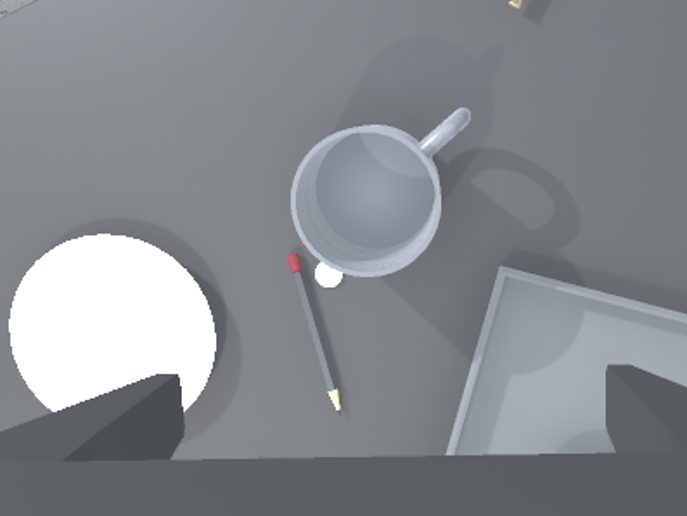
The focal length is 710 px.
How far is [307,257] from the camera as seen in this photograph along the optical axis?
1.637 feet

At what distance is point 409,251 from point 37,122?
0.272 m

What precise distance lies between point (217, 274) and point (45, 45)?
190 millimetres

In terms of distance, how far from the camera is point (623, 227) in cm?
46.8

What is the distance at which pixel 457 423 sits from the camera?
496mm

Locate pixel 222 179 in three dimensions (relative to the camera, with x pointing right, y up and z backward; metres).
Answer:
(-0.082, 0.054, -0.495)

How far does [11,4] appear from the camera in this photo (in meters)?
1.185

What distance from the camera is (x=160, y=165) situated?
1.635ft

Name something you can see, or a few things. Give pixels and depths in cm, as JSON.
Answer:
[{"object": "pencil", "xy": [314, 328], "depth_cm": 50.0}, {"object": "plate", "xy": [109, 321], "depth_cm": 52.1}, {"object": "mug", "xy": [371, 196], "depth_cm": 48.1}, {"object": "coin", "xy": [327, 276], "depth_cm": 49.8}]

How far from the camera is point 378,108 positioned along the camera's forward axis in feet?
1.550

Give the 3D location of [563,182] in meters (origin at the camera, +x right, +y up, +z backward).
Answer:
(0.148, 0.051, -0.467)

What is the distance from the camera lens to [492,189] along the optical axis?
0.474 m

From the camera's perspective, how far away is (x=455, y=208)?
479 mm
